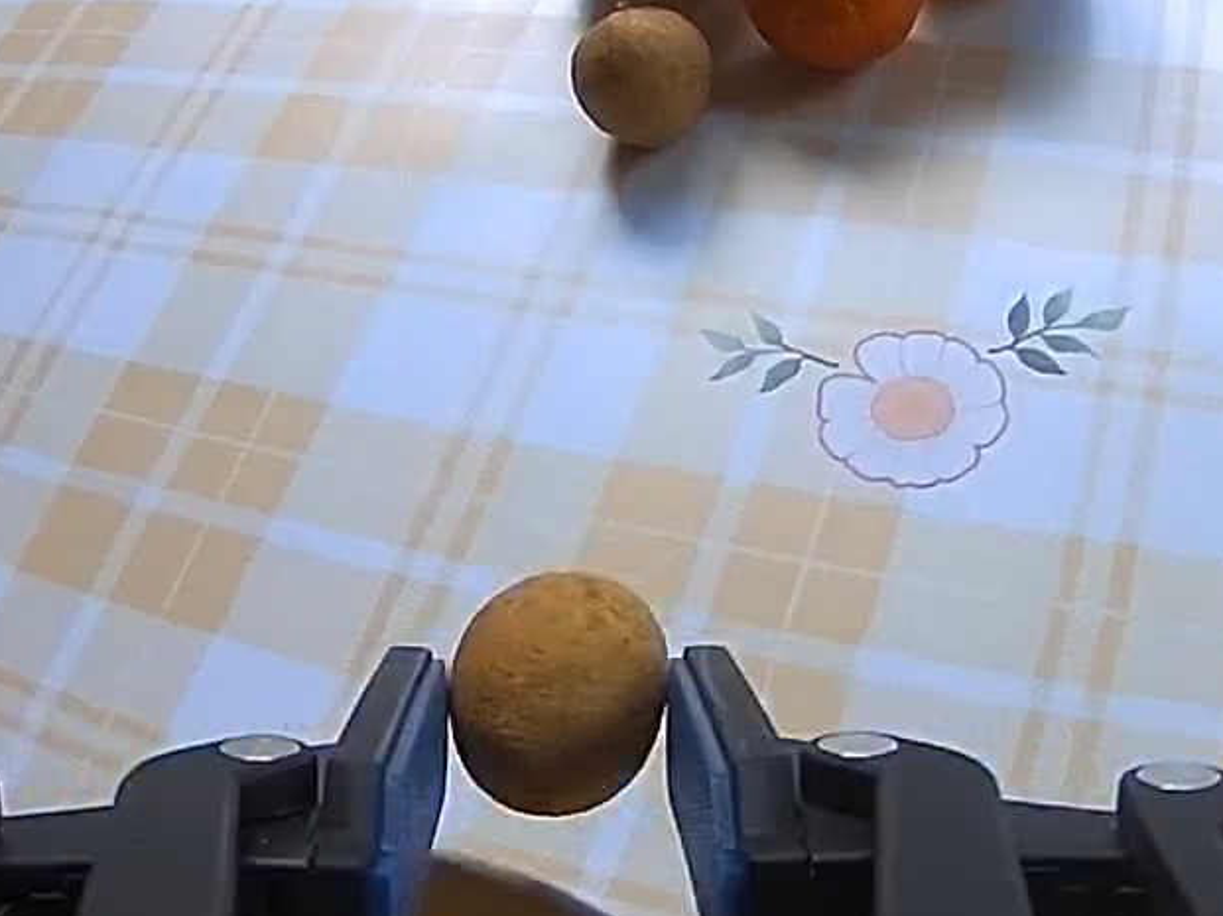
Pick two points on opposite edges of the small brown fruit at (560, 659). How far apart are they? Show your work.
Physical span ≈ 2.3 cm
Endpoints: (560, 570), (560, 818)
Apparent span = 818 - 570 = 248 px
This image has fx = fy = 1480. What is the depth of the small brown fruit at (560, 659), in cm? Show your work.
Distance from the camera = focal length × physical span / apparent span = 1480 × 2.3 / 248 = 13.7 cm
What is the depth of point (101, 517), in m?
0.265
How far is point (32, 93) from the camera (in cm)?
35.4
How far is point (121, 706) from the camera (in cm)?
23.9
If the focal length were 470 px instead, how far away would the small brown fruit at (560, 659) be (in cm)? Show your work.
Distance from the camera = focal length × physical span / apparent span = 470 × 2.3 / 248 = 4.4 cm
